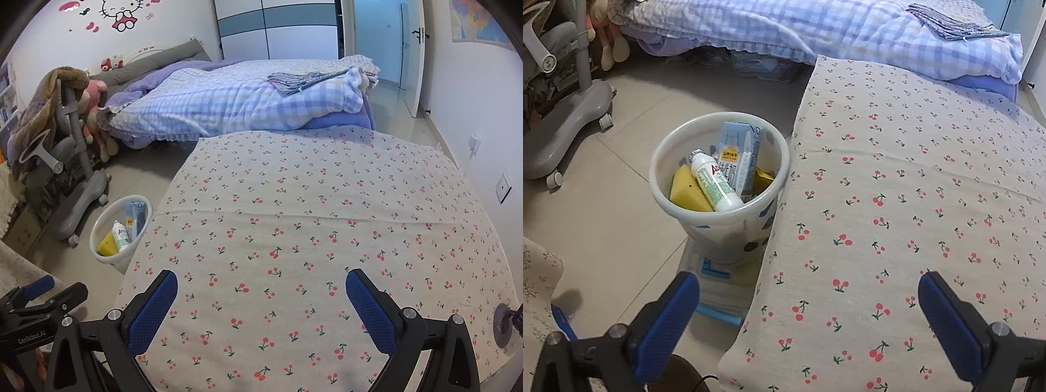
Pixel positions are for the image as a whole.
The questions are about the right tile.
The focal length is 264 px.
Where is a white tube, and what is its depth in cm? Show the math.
Location: (714, 182)
Opposite edges: (701, 189), (723, 174)
Span in pixels = √((723 - 701)² + (189 - 174)²) = 27 px
Physical span ≈ 3.4 cm
Depth = focal length × physical span / span in pixels = 264 × 3.4 / 27 = 33.2 cm
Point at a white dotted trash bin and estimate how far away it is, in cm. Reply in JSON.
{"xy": [758, 226], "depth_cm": 32.8}
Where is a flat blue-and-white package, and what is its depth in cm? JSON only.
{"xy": [732, 151], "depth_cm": 34.7}
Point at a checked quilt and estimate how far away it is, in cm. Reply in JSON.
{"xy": [797, 13], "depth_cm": 57.1}
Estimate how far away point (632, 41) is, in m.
1.026
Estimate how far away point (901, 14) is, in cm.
49.5
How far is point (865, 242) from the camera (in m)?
0.247
